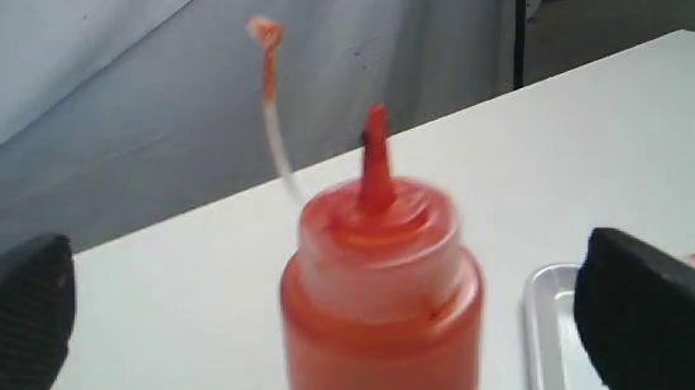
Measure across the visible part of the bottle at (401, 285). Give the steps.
Real size ~ 6.8 cm
Edge pixels: (281, 285), (483, 285)
Size in pixels = 483 - 281 = 202 px
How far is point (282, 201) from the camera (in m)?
0.552
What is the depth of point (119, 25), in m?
0.952
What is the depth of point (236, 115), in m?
1.143
